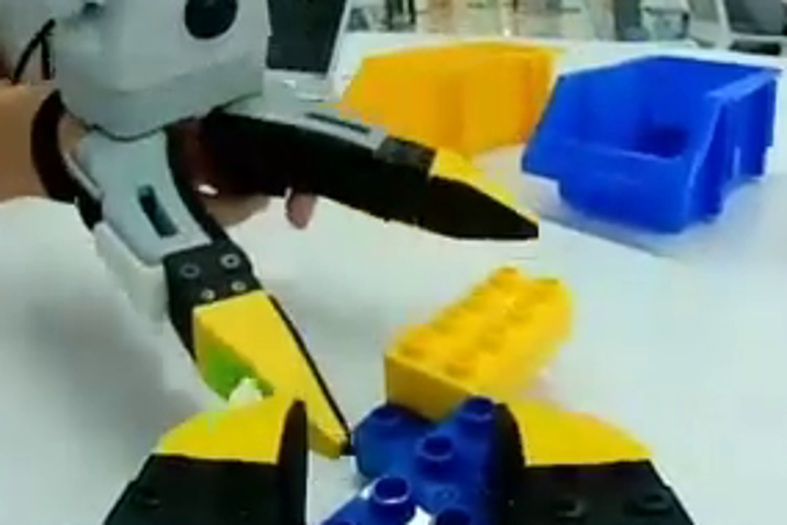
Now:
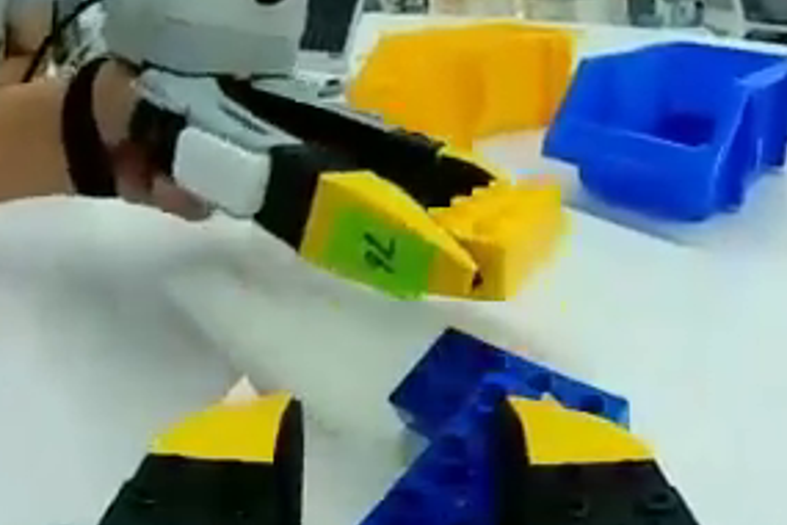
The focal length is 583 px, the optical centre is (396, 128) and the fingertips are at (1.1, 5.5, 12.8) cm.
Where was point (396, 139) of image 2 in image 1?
[384, 158]
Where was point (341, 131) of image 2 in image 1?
[324, 151]
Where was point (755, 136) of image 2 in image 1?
[731, 147]
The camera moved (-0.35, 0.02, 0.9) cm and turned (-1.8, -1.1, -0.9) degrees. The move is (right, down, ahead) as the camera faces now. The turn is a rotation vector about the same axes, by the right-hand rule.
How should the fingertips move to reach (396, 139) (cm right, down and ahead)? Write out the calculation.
Same point in image 1: (384, 158)
Lens distortion: small
With the camera's turn undone = (384, 158) rotated by (1.8, 1.1, 0.9) degrees = (395, 140)
Parallax in x = 395 - 396 = -1 px, too small to triangulate
Estimated depth: about 22.8 cm
Right of the camera = (x - centre x) * depth / focal length = (396 - 396) * 22.8 / 583 = 0.0 cm
Down from the camera = (y - centre y) * depth / focal length = (139 - 128) * 22.8 / 583 = 0.4 cm
From the fingertips = (right, down, depth) - fingertips = (0.0, 0.4, 22.8) - (1.1, 5.5, 12.8) = (-1.1, -5.1, 10.0) cm
If I closed now, would that point be between the fingertips? no
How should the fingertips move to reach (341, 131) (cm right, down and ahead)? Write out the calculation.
Same point in image 1: (324, 151)
Lens distortion: small
With the camera's turn undone = (324, 151) rotated by (1.8, 1.1, 0.9) degrees = (335, 132)
Parallax in x = 335 - 341 = -6 px, too small to triangulate
Estimated depth: about 23.4 cm
Right of the camera = (x - centre x) * depth / focal length = (341 - 396) * 23.4 / 583 = -2.2 cm
Down from the camera = (y - centre y) * depth / focal length = (131 - 128) * 23.4 / 583 = 0.1 cm
From the fingertips = (right, down, depth) - fingertips = (-2.2, 0.1, 23.4) - (1.1, 5.5, 12.8) = (-3.3, -5.4, 10.6) cm
If I closed now, would that point be between the fingertips? no
